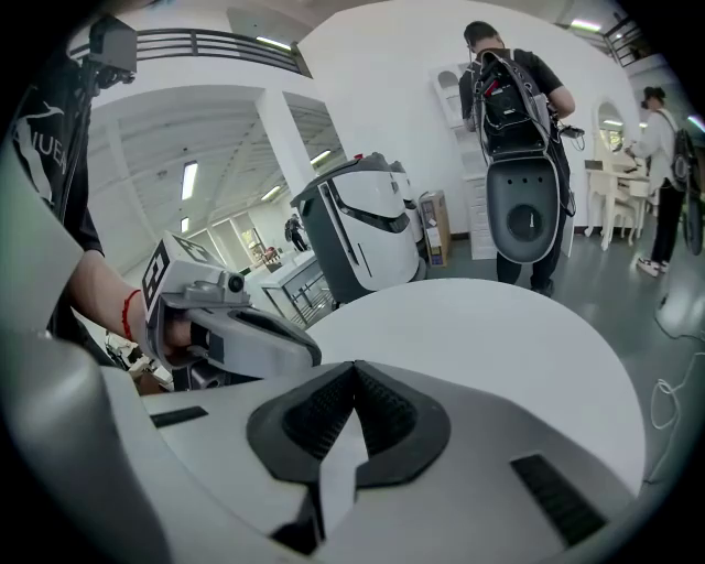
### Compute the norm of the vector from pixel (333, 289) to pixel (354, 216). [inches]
I get 24.6in.

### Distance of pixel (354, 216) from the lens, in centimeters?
About 94.6cm.

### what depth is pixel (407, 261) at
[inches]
Somewhere near 42.9in.

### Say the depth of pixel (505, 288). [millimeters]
Depth: 224mm.

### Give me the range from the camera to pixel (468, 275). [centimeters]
127.9cm.

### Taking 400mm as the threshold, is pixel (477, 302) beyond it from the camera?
Nope

